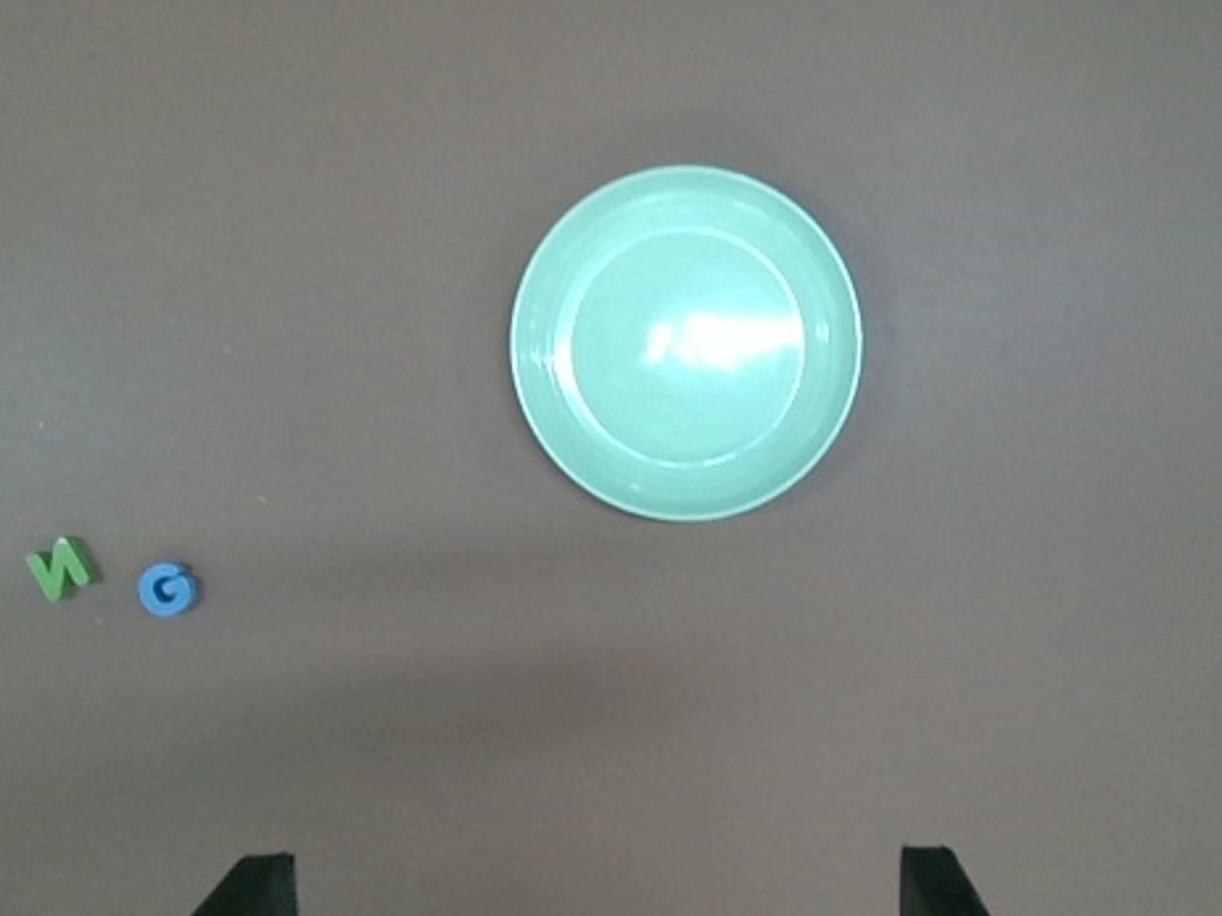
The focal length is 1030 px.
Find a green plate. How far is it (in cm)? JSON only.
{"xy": [687, 312], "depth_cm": 59.1}
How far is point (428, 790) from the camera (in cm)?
62.4
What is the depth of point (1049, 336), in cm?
59.4
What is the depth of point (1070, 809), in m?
0.615
